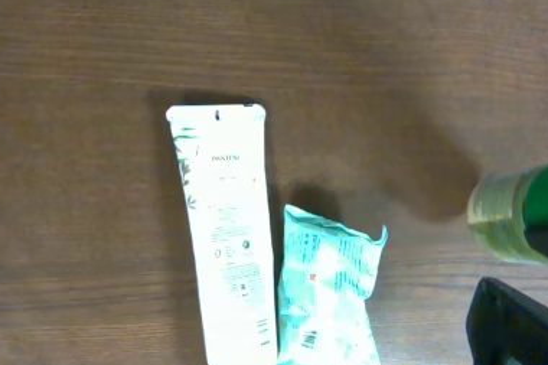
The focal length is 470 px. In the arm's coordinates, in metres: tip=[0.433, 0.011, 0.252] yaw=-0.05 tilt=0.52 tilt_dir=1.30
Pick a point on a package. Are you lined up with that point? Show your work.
Package: pixel (330, 253)
Going straight down, the gripper lands at: (164, 213)
Offset right in the picture ≈ 0.116 m
Offset up in the picture ≈ -0.025 m
Picture right, in the arm's axes = (cos(yaw), sin(yaw)) = (cos(-0.05), sin(-0.05)) = (0.999, -0.050)
Picture up, in the arm's axes = (-sin(yaw), cos(yaw)) = (0.050, 0.999)
Move = offset right · picture right + offset up · picture up = 0.116 · (0.999, -0.050) + (-0.025) · (0.050, 0.999) = (0.115, -0.031) m
Target = tip + move = (0.433, 0.011) + (0.115, -0.031) = (0.548, -0.020) m
Length of the move = √(0.115² + (-0.031)²) = 0.119 m
Lined up (within 0.02 m)? 0.119 ≥ 0.02, so no
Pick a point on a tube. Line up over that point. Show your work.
Tube: pixel (218, 130)
Going straight down, the gripper lands at: (164, 213)
Offset right in the picture ≈ 0.038 m
Offset up in the picture ≈ 0.061 m
Picture right, in the arm's axes = (cos(yaw), sin(yaw)) = (cos(-0.05), sin(-0.05)) = (0.999, -0.050)
Picture up, in the arm's axes = (-sin(yaw), cos(yaw)) = (0.050, 0.999)
Move = offset right · picture right + offset up · picture up = 0.038 · (0.999, -0.050) + 0.061 · (0.050, 0.999) = (0.041, 0.059) m
Target = tip + move = (0.433, 0.011) + (0.041, 0.059) = (0.474, 0.070) m
Length of the move = √(0.041² + 0.059²) = 0.072 m
Lined up to begin with (within 0.02 m)? 0.072 ≥ 0.02, so no
